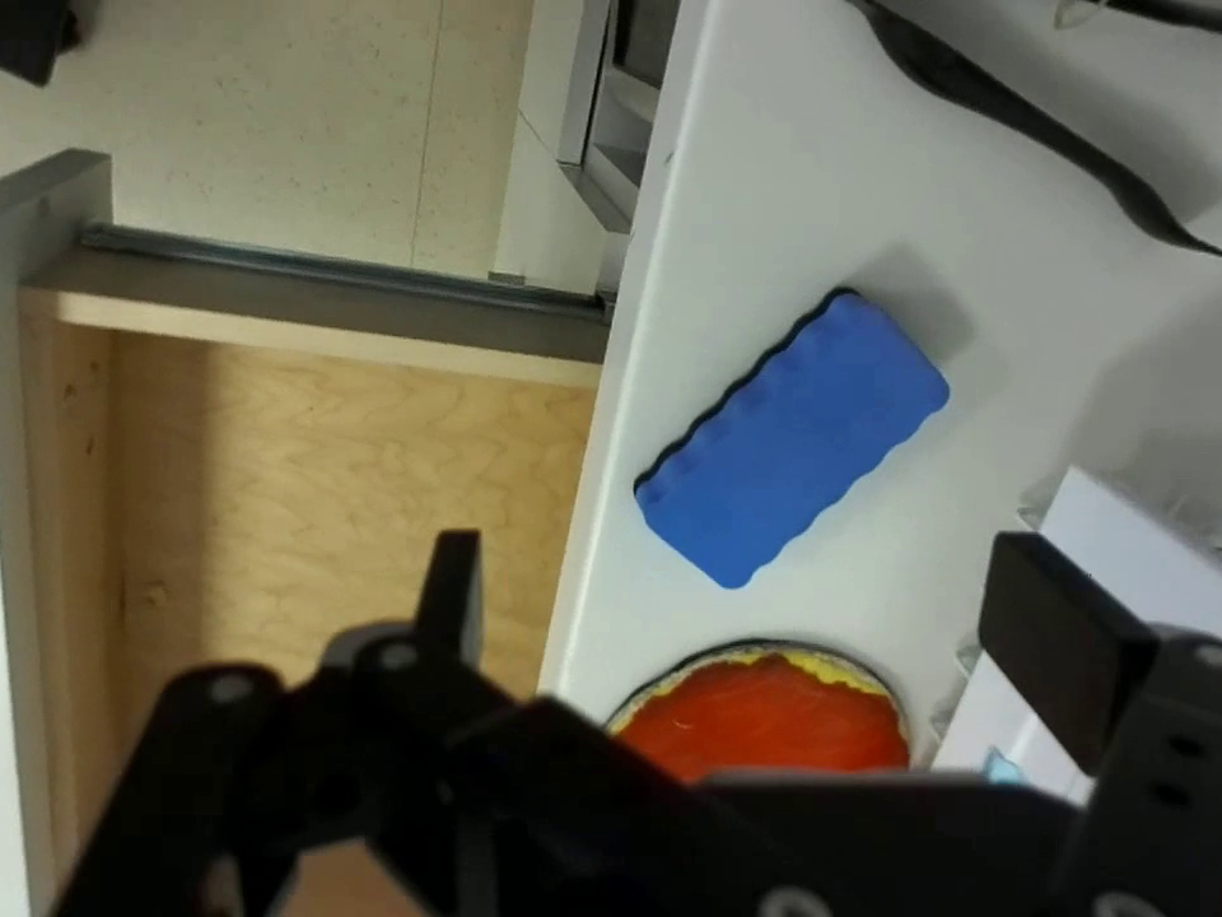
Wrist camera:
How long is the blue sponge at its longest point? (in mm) 102 mm
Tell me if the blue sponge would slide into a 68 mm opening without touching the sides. yes
